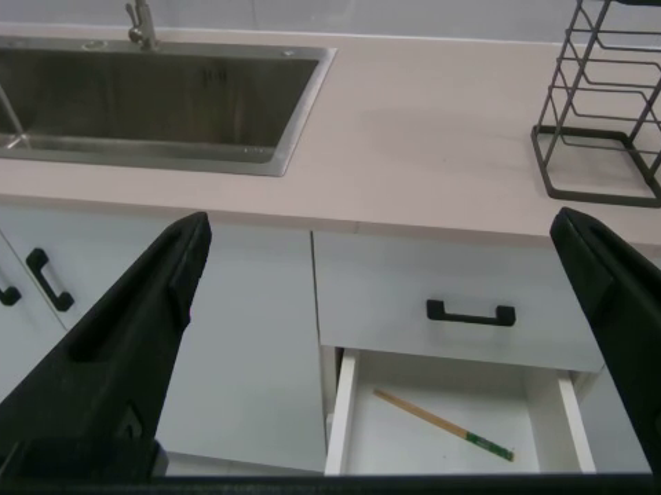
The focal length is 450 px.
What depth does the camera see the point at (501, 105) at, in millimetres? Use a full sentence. From the viewpoint of this photo, the point at (501, 105) is 646 mm away.
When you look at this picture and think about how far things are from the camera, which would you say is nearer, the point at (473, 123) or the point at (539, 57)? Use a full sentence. The nearer to the camera, of the point at (473, 123) and the point at (539, 57), is the point at (473, 123).
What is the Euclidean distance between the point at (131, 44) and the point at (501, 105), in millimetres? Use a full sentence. The Euclidean distance from the point at (131, 44) to the point at (501, 105) measures 685 mm.
